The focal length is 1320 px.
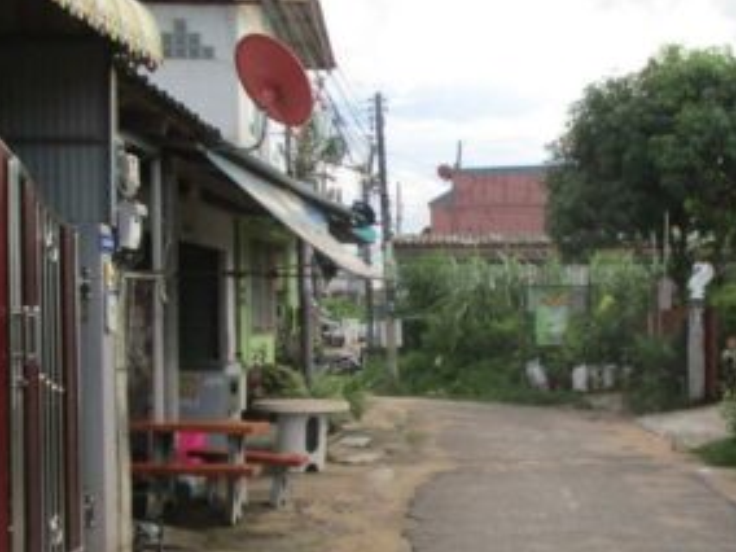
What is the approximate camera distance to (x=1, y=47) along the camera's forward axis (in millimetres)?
7145

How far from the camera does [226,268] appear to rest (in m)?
14.5

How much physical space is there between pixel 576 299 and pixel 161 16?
11.4 meters

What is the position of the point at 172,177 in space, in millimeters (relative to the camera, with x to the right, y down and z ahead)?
(-1500, -749, 10556)

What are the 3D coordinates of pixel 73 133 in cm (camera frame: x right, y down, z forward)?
(-150, -72, 711)

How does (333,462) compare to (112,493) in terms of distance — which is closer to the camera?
(112,493)

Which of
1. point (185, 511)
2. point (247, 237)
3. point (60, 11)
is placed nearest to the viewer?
point (60, 11)

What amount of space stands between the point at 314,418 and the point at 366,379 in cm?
1492

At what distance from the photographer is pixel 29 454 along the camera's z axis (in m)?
5.93

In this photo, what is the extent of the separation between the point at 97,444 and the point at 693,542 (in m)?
4.09

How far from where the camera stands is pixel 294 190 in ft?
37.3

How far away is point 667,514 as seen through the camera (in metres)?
9.96

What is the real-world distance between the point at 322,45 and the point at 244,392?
24.2ft

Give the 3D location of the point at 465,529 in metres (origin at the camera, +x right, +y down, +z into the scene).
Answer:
(0.69, 1.83, 9.40)

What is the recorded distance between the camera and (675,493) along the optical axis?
11.2m

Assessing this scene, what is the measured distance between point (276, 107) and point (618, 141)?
57.6ft

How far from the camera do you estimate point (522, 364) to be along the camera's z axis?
2560 centimetres

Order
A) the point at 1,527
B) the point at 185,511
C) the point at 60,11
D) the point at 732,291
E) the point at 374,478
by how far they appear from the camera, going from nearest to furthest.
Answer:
the point at 1,527 → the point at 60,11 → the point at 185,511 → the point at 374,478 → the point at 732,291

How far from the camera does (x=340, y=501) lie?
432 inches

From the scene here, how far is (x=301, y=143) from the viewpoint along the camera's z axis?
21.0 metres

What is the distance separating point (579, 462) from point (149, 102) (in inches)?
282

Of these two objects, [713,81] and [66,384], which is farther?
[713,81]

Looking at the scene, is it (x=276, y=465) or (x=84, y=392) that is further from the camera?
(x=276, y=465)
